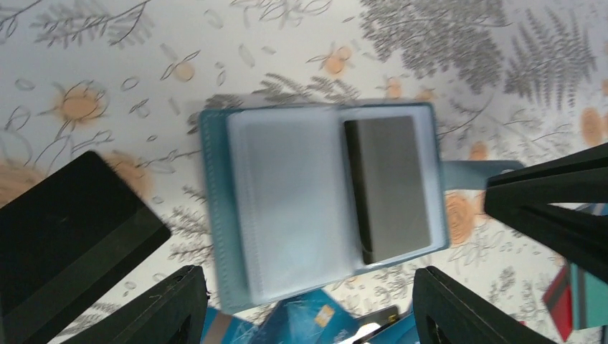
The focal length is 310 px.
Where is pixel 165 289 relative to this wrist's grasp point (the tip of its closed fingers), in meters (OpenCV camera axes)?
(-0.037, -0.005, -0.018)

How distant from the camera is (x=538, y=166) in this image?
0.522 feet

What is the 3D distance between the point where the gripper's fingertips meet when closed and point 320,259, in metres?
0.071

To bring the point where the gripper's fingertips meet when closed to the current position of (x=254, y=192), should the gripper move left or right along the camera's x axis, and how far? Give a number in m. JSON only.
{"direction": "left", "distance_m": 0.027}

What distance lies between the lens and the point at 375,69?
0.675ft

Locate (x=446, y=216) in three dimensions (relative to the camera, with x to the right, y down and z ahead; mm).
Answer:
(98, 31, 215)

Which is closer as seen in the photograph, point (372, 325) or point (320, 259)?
point (320, 259)

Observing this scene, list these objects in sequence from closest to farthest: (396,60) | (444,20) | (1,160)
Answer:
(1,160) < (396,60) < (444,20)

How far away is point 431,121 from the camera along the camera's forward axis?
0.704 feet

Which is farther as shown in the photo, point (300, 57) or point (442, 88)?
point (442, 88)

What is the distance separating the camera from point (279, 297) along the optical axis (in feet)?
0.510

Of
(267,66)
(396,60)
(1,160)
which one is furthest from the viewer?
(396,60)

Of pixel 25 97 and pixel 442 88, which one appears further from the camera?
pixel 442 88

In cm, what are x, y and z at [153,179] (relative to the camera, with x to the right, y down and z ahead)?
(-7.3, 0.4, 14.9)

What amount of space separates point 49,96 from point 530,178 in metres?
0.231

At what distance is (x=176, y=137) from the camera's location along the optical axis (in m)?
0.154

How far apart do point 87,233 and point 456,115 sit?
0.244 meters

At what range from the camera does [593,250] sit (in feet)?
0.472

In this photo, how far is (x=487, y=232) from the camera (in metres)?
0.243

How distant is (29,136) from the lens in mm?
130

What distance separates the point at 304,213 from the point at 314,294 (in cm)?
5.2

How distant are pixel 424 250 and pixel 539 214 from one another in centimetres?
6.7

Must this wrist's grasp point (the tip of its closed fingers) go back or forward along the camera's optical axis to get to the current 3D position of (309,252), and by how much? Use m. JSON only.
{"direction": "forward", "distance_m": 0.067}

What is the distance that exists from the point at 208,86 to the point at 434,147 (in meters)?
0.151

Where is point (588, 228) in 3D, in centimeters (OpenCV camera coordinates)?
(14.1, 2.8, 15.3)

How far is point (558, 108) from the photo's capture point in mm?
291

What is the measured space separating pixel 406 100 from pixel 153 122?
16.0 centimetres
